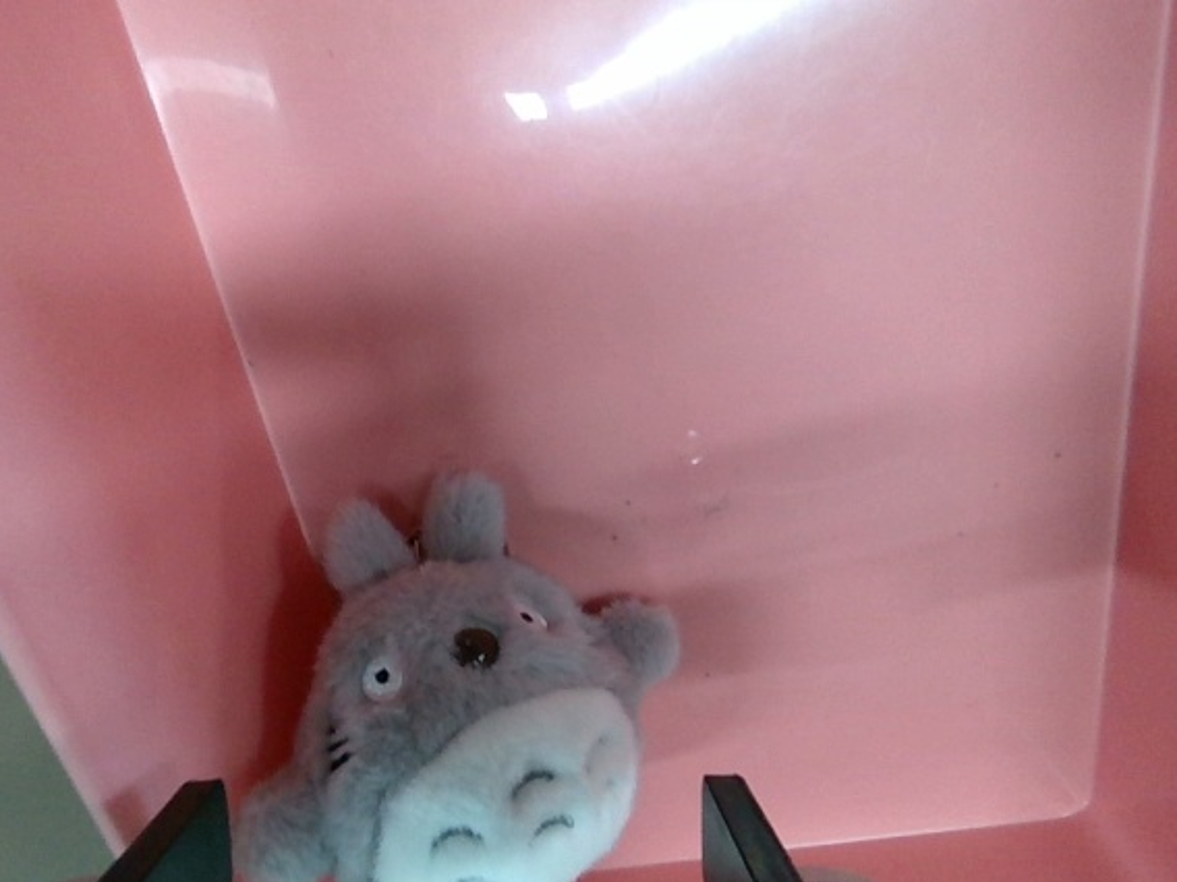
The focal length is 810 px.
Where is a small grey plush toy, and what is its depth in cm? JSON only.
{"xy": [461, 775], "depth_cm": 16.8}
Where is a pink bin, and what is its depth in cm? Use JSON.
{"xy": [784, 290], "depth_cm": 19.1}
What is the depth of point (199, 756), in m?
0.17
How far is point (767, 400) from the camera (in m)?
0.20
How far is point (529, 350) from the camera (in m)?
0.20
